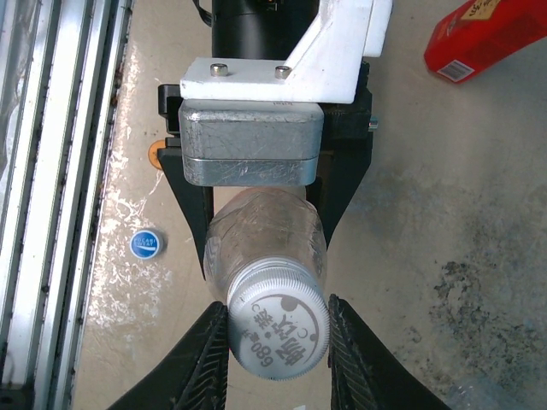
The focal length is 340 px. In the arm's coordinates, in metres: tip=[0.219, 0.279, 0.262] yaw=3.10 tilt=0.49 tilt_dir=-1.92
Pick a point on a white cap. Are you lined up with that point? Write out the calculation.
White cap: at (278, 328)
Where the gripper would land: (278, 317)
Error right in the image ~ -0.001 m
Error up in the image ~ -0.003 m
Image right, in the arm's axes = (cos(yaw), sin(yaw)) = (cos(3.10), sin(3.10)) = (-0.999, 0.042)
Image up, in the arm's axes = (-sin(yaw), cos(yaw)) = (-0.042, -0.999)
Move = error right * image right + error up * image up = -0.001 * (-0.999, 0.042) + (-0.003) * (-0.042, -0.999) = (0.001, 0.003) m
Goal = tip + move = (0.219, 0.279) + (0.001, 0.003) = (0.220, 0.282) m
Distance to move = sqrt(0.001**2 + 0.003**2) = 0.003 m
Lined up (within 0.02 m)? 0.003 < 0.02, so yes
